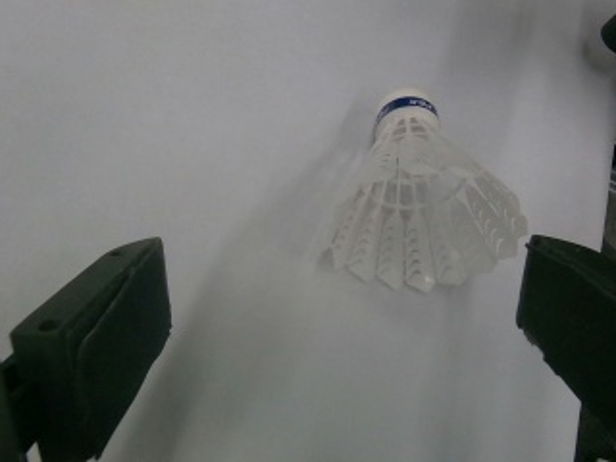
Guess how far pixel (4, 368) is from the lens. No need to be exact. 6cm
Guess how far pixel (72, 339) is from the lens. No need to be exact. 6cm
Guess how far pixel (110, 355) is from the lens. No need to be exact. 7cm
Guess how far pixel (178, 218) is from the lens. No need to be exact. 15cm
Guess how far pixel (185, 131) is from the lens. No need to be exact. 16cm
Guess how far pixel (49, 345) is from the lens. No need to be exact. 6cm
